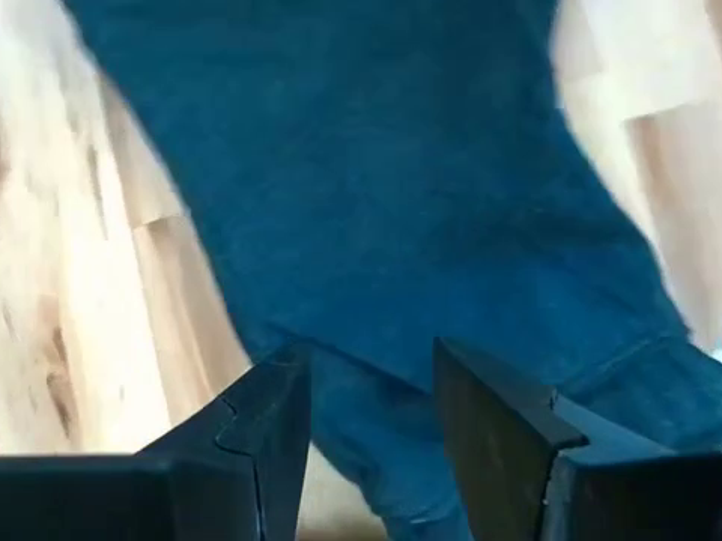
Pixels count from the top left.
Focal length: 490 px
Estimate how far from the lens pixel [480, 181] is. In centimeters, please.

20.4 cm

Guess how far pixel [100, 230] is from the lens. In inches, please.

8.8 in

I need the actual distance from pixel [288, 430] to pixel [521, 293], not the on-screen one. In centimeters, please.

13.7 cm

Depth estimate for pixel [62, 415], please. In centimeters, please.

22.1 cm

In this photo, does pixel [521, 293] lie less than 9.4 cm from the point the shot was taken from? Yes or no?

no

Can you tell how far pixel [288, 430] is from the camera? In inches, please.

3.0 in

